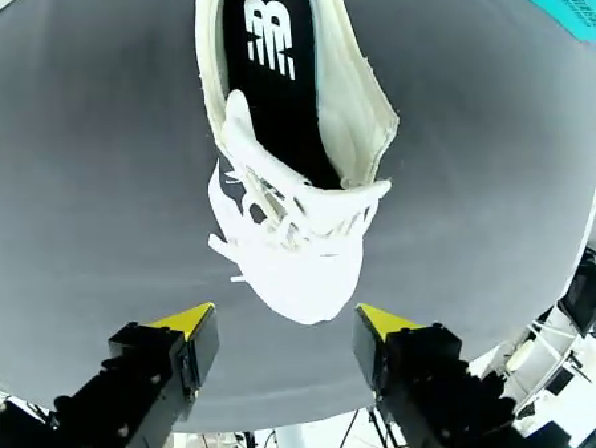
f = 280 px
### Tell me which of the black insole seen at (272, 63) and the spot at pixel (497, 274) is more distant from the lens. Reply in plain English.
The spot at pixel (497, 274) sits farther back.

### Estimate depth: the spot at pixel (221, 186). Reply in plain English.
8.4 in from the camera.

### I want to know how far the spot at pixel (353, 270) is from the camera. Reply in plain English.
Roughly 8.3 in from the viewpoint.

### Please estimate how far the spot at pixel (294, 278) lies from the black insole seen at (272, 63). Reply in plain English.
Roughly 5.7 in in a straight line.

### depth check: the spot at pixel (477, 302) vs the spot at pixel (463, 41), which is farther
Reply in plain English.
The spot at pixel (477, 302) sits farther back.

